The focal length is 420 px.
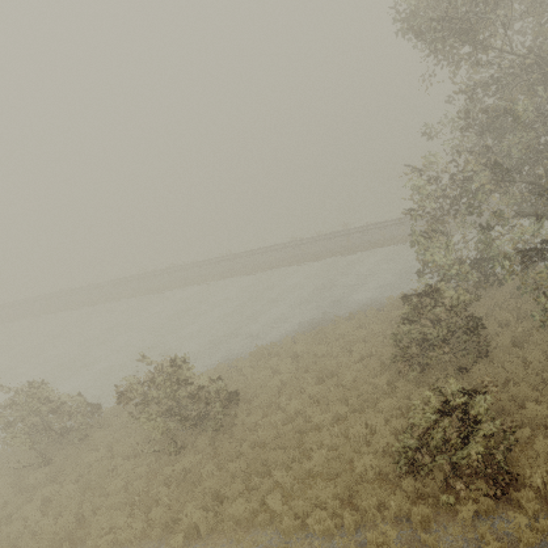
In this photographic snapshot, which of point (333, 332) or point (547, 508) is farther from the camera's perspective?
point (333, 332)

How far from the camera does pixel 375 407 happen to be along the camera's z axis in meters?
13.0

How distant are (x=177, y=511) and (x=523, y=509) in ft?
27.9

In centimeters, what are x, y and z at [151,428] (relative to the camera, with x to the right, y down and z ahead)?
(-354, 455, 1226)

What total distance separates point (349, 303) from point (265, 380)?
8.02 meters

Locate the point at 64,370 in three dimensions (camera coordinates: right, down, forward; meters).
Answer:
(-11.99, 5.74, 25.30)

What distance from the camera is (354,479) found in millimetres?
9858

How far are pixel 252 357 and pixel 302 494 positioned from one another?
8.38 m

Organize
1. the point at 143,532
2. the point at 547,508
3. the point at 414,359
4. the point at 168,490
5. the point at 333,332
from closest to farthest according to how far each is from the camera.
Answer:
the point at 547,508
the point at 143,532
the point at 168,490
the point at 414,359
the point at 333,332

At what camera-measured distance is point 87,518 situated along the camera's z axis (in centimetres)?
1186

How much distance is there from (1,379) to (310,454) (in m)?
23.3

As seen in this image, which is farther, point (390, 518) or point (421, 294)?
point (421, 294)

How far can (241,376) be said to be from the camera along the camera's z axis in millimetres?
17178

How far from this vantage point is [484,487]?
832 centimetres

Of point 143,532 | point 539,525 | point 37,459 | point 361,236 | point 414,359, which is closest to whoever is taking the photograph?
point 539,525

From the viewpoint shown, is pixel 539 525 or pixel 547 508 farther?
pixel 547 508

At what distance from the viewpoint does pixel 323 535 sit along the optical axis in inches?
350

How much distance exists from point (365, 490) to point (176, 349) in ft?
51.9
